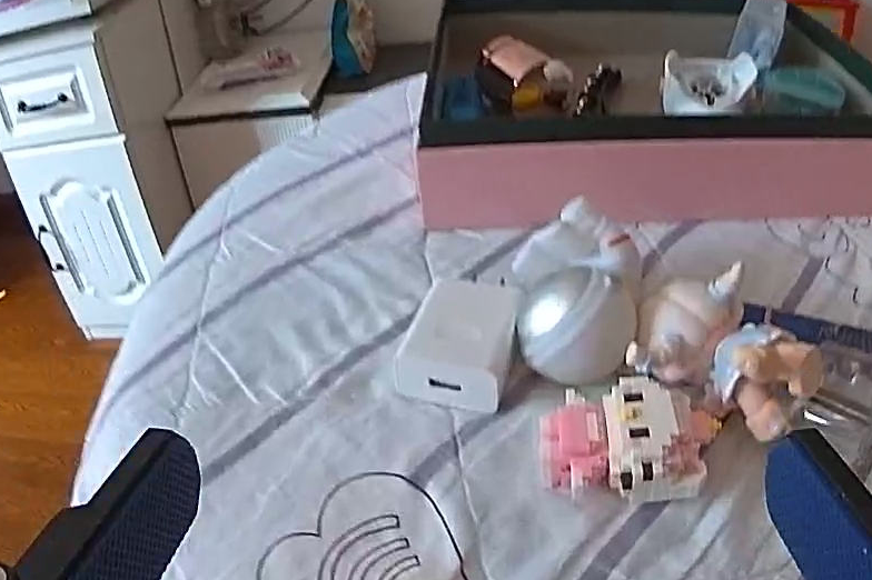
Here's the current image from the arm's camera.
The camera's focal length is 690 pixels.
**Suppose another picture is butted against this photo's left edge. Is the silver-grey ball nearer that shared border than the opposite edge?
[a] yes
[b] no**
[b]

**If you stood opposite the camera facing the lens, which side is the silver-grey ball on, left or right?
[a] left
[b] right**
[a]

